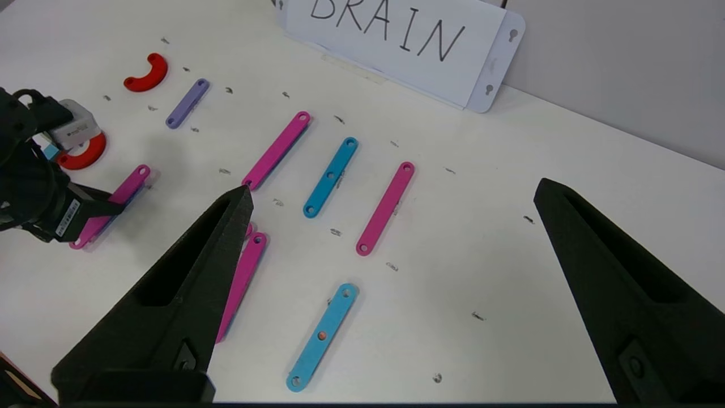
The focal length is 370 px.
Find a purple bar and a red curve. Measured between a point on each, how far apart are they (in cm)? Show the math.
Purple bar: pixel (187, 103), depth ~ 51.5 cm
Red curve: pixel (156, 74), depth ~ 54.1 cm
Offset in the image plane ~ 7.7 cm
Depth offset = 54.1 - 51.5 = 2.6 cm
Straight-line distance = sqrt(offset in the image plane**2 + depth offset**2) = sqrt(7.7**2 + 2.6**2) = 8.1 cm
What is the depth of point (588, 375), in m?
0.36
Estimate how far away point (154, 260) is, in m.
0.44
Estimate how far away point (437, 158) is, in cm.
46.0
